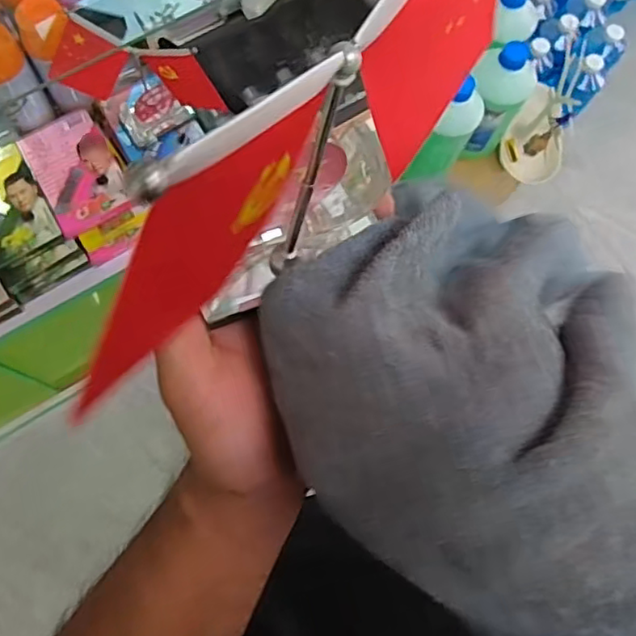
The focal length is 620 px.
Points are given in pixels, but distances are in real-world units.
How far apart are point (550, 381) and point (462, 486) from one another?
0.055m

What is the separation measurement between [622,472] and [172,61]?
0.639m

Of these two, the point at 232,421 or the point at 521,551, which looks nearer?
the point at 521,551

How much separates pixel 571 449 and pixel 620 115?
1655mm

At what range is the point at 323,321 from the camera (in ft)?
0.791

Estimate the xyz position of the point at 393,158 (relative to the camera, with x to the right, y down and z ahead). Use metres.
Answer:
(0.029, -0.065, 0.249)

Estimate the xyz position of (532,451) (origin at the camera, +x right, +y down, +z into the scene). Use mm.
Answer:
(69, 42, 223)

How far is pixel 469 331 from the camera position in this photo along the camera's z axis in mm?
248

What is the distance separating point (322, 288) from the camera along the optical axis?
0.250 metres

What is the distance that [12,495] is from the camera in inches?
51.22

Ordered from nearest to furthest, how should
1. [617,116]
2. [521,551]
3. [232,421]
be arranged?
[521,551]
[232,421]
[617,116]

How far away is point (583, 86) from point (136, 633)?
1458 mm

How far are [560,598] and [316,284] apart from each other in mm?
138

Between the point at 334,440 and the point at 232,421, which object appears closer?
the point at 334,440

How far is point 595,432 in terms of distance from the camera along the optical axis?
0.758ft

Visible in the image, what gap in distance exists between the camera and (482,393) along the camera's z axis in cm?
22.7

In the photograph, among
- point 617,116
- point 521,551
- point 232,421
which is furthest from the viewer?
point 617,116

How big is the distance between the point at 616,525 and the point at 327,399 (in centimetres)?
10.9

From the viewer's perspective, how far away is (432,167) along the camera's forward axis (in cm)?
113.4

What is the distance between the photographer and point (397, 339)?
0.236m

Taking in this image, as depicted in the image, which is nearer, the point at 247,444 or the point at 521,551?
the point at 521,551

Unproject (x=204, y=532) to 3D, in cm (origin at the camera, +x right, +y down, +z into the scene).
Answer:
(-5.4, 9.6, 29.5)

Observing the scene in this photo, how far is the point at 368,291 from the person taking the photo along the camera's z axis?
0.798ft
